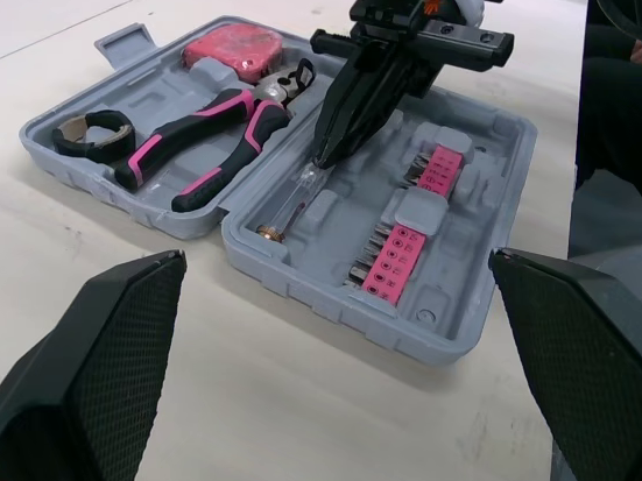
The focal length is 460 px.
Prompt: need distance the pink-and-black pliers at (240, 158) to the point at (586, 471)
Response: about 20.8 centimetres

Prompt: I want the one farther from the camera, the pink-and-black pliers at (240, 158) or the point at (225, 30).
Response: the point at (225, 30)

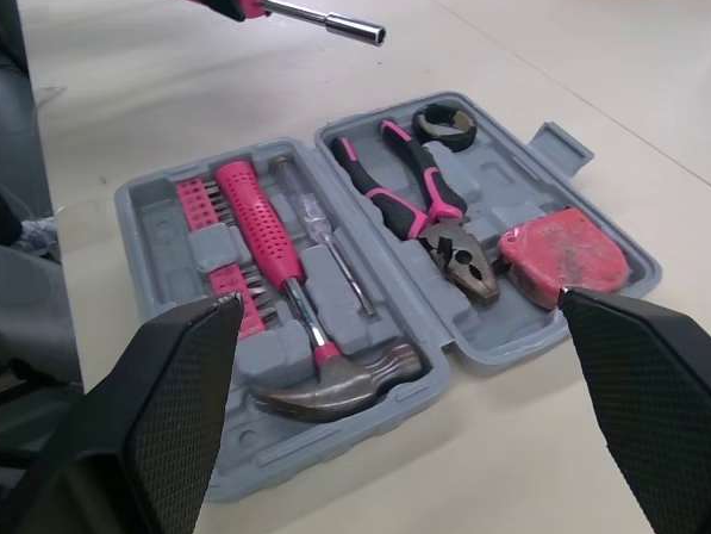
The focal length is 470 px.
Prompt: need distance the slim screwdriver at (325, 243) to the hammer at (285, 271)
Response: about 3.0 centimetres

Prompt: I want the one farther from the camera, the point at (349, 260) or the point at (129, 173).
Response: the point at (129, 173)

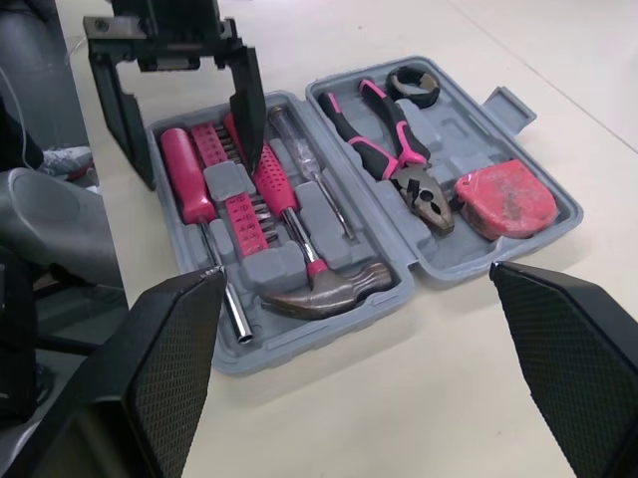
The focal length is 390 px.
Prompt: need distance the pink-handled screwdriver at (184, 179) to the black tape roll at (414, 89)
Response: about 20.3 centimetres

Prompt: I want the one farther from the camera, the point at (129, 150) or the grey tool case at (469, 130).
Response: the grey tool case at (469, 130)

